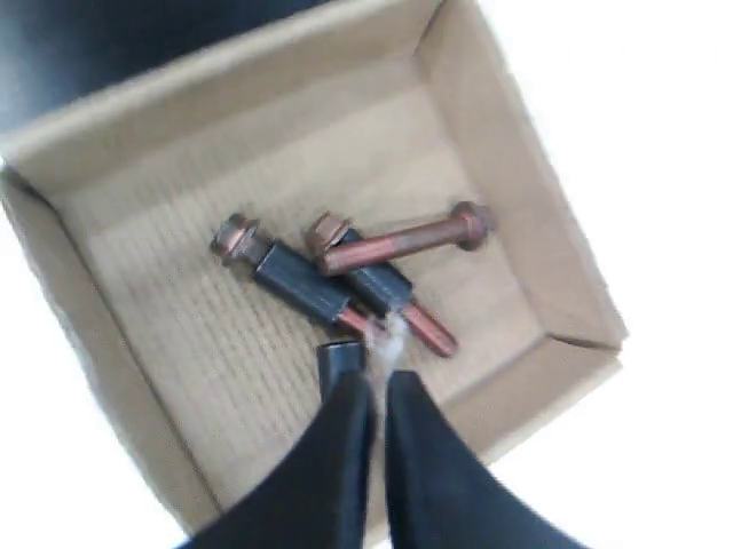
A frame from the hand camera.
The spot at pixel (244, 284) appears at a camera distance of 20.1cm.
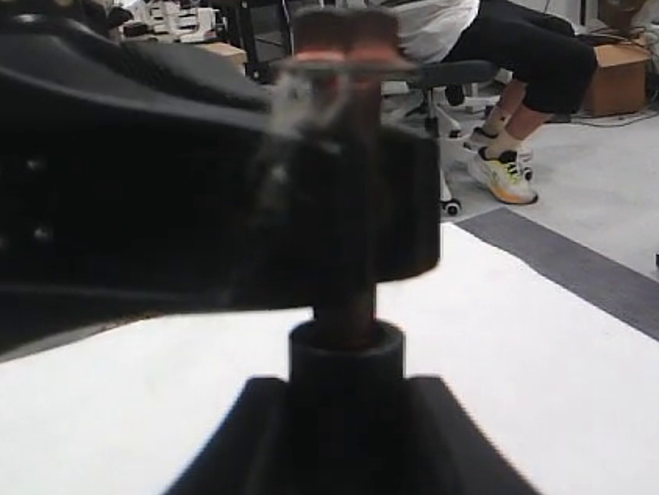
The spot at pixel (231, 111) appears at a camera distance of 11.0cm.
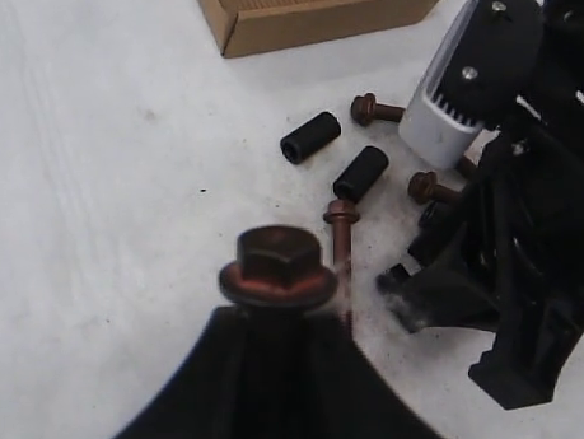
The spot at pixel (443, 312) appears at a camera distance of 29.8cm.
